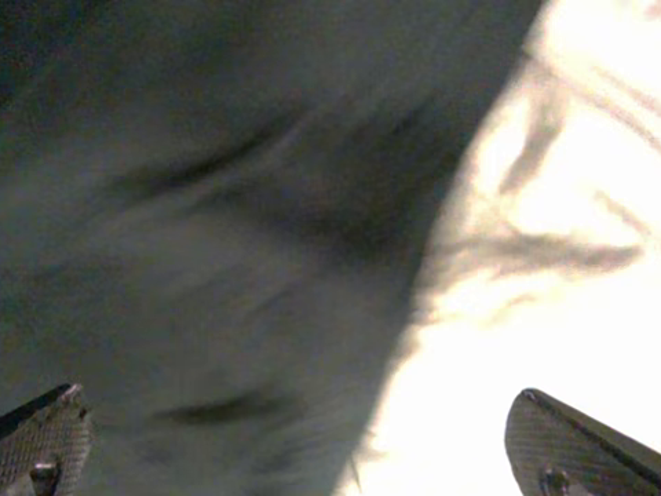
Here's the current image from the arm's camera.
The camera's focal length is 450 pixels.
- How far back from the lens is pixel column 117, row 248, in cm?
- About 24.1cm.
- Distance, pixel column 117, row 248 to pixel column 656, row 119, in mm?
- About 267mm.
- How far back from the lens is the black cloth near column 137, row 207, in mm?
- About 236mm.
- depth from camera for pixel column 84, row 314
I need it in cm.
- About 25.1cm.
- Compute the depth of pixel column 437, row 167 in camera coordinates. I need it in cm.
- About 21.4cm.
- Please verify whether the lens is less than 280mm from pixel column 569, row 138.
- Yes.
